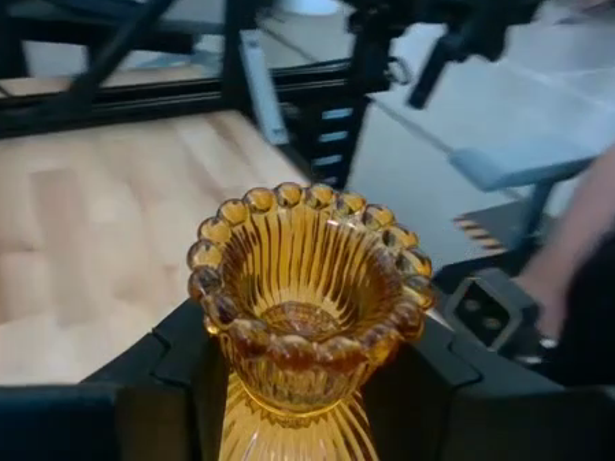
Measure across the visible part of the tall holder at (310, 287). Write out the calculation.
Physical span ≈ 3.5 cm
Edge pixels: (204, 321), (423, 321)
Span in the image = 423 - 204 = 219 px
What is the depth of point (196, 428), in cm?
6.5
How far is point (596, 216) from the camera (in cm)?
66.0
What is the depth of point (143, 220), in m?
0.42
